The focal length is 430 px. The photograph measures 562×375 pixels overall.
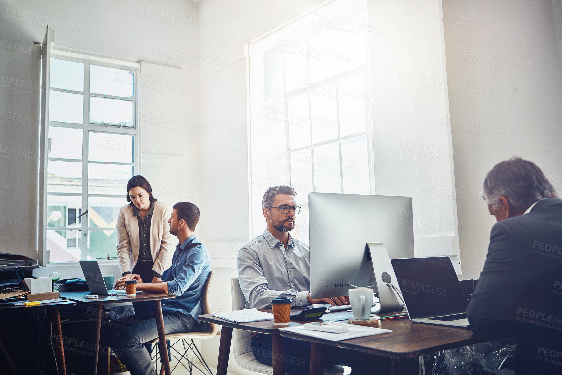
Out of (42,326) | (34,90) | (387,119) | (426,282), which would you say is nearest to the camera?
(426,282)

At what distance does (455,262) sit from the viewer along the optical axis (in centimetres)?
241

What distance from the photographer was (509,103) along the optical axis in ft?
7.80

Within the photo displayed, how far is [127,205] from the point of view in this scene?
4.16m

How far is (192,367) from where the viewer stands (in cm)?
443

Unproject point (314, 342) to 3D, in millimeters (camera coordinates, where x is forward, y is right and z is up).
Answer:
(1377, 109, -499)

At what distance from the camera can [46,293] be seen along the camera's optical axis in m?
2.80

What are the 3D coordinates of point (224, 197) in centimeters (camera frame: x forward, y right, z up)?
(459, -61, -11)

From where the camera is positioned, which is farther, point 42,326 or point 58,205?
point 58,205

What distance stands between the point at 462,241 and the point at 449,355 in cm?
72

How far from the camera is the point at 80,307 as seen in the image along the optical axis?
12.4ft

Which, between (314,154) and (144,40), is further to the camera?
(144,40)

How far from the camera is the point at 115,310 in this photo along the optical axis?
381 cm

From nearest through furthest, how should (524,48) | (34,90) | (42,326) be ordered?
(524,48) → (42,326) → (34,90)

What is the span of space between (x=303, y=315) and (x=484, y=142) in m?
1.53

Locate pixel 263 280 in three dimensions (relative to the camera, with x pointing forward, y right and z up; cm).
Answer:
(224, -9, -48)

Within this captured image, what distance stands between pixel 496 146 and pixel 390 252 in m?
0.99

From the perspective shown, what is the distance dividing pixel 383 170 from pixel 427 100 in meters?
0.53

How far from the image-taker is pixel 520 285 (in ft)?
4.28

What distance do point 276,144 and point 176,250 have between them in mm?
1492

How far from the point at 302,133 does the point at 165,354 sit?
2.15m

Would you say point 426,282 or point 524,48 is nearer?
point 426,282

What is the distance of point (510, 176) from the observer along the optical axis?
1573mm
